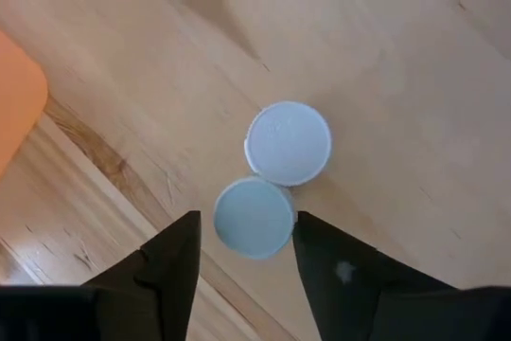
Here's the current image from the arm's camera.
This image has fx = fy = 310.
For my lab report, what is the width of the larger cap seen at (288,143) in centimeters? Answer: 2.6 cm.
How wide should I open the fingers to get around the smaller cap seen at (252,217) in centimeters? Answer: 2.6 cm.
